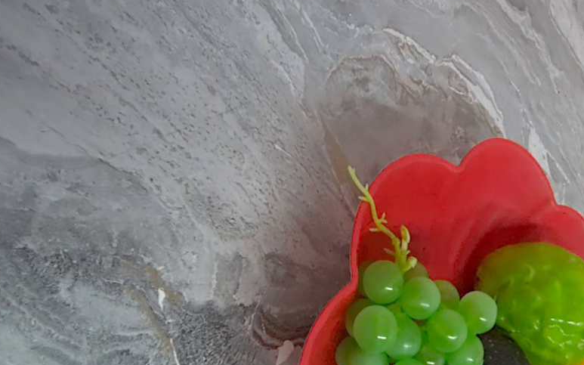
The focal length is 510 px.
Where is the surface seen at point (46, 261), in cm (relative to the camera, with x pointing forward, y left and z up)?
(20.6, 8.9, -3.0)

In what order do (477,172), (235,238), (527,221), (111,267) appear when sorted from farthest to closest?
1. (527,221)
2. (477,172)
3. (235,238)
4. (111,267)

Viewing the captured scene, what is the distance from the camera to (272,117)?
26.5 cm

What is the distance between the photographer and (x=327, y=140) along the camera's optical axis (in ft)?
0.916

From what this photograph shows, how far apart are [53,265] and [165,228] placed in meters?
0.043

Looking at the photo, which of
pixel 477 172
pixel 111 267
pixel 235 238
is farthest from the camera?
pixel 477 172

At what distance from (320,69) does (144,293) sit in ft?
0.461

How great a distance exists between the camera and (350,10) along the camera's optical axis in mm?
304

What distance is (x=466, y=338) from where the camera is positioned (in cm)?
21.5

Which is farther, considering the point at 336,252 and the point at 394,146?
the point at 394,146

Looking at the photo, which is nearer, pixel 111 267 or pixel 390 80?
pixel 111 267

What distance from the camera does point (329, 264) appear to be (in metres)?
0.264

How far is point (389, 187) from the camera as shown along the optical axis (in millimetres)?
233

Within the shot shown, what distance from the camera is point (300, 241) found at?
0.848 ft

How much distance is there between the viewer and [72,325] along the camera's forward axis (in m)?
0.205

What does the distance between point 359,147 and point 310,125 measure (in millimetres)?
32

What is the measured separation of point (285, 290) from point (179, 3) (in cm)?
12.7

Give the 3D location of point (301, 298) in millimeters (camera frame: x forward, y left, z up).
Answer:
(253, -5, -55)

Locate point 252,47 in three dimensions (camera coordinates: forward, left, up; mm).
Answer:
(268, 16, 57)

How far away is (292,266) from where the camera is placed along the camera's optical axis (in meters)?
0.254

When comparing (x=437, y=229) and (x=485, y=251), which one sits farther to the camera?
(x=485, y=251)

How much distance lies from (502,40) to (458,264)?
0.164m

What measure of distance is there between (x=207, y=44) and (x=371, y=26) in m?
0.101
